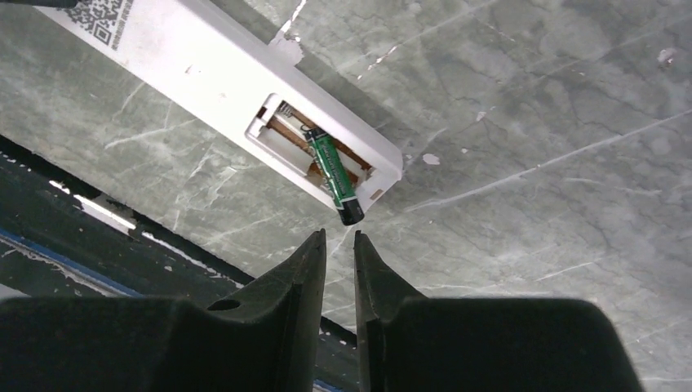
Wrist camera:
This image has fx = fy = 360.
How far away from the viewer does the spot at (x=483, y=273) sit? roughly 8.2 in
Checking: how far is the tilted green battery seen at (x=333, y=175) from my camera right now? roughly 5.6 in
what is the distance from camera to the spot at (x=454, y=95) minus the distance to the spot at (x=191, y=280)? roughly -3.3 in
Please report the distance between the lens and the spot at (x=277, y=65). roughly 5.2 in
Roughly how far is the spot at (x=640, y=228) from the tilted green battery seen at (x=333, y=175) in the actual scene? roughly 6.4 in
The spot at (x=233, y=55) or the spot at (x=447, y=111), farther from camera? the spot at (x=447, y=111)
